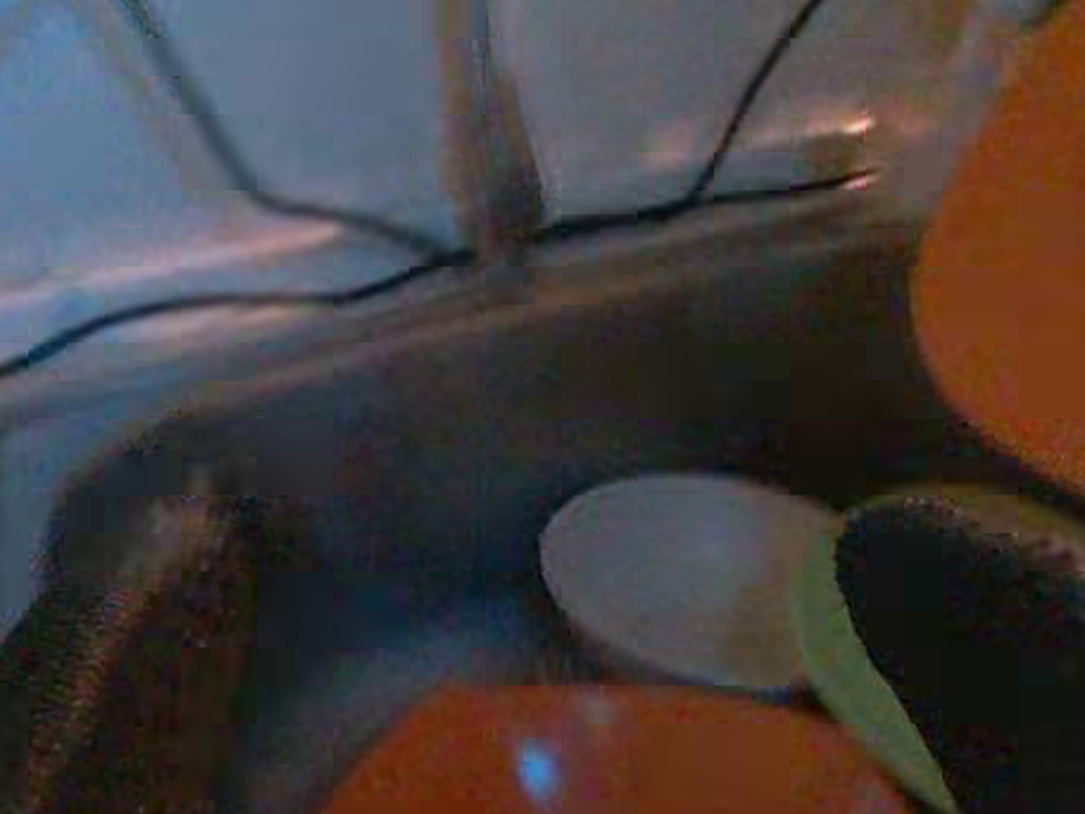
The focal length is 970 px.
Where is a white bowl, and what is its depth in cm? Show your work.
Pixel: (672, 570)
Endpoints: (541, 556), (788, 592)
Apparent size = sqrt((788 - 541)^2 + (592 - 556)^2) = 250 px
Actual size ≈ 10.9 cm
Distance from the camera = focal length * actual size / apparent size = 970 * 10.9 / 250 = 42.3 cm
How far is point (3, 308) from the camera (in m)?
0.44
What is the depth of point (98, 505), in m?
0.34
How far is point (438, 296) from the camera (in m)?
0.46
